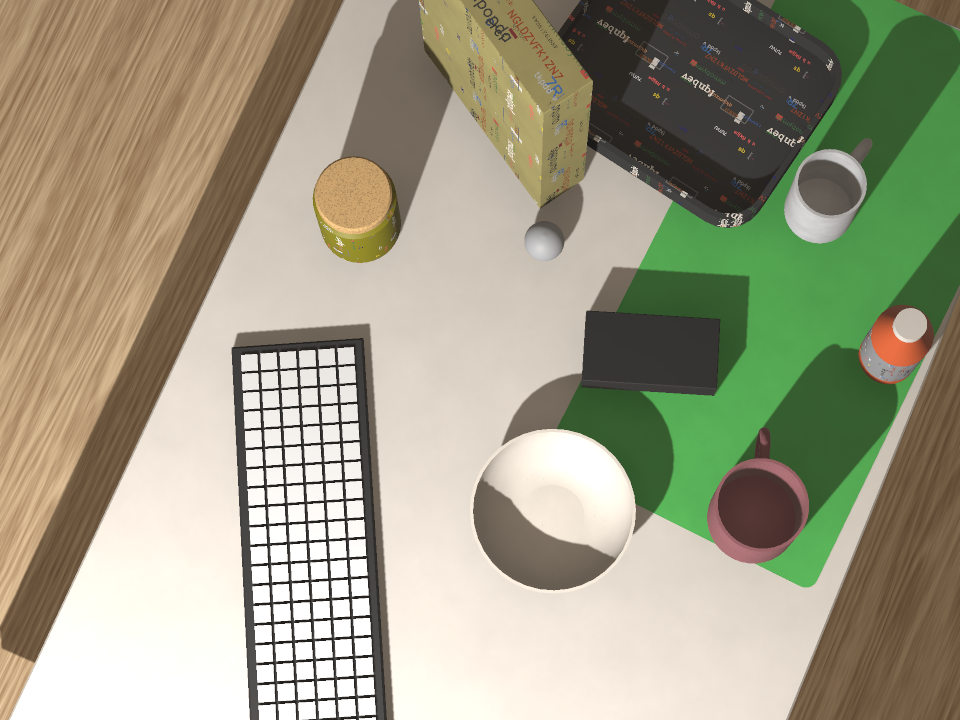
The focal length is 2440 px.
Input: Find the depth of the spot at pixel column 547, row 9. Answer in feet.
Output: About 8 ft.
Input: i need the depth for the spot at pixel column 269, row 614
Answer in feet.
Output: About 8 ft.
Input: Estimate the distance between the camera and the keyboard @ column 308, row 532. Answer in feet.
Output: About 8 ft.
Input: Distance between the spot at pixel column 103, row 330 and the keyboard @ column 308, row 532 please
Answer in feet.
Output: About 3 ft.
Input: Checking: how far is the mug @ column 758, row 507 from my camera right now? Answer in feet.
Output: About 8 ft.
